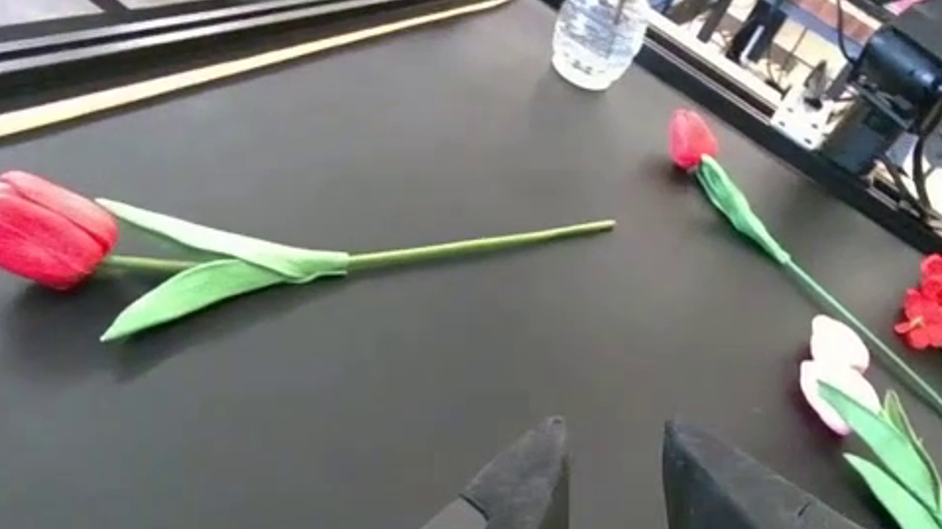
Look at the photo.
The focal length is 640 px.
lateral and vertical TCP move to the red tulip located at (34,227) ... 0.20 metres left; 0.02 metres up
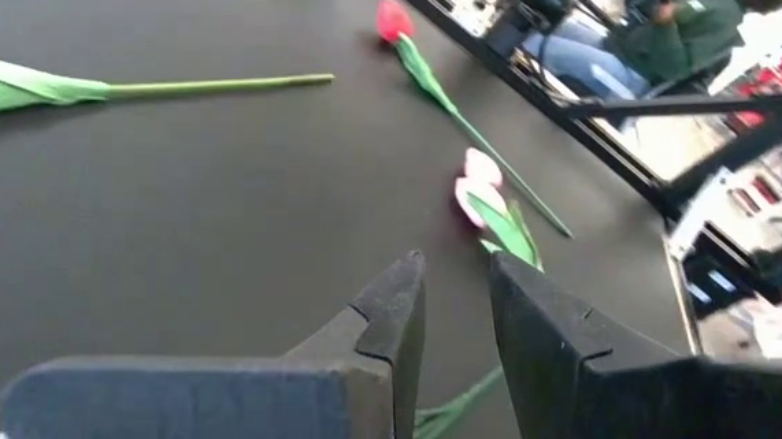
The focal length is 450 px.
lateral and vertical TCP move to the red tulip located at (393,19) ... 0.04 metres left; 0.07 metres up
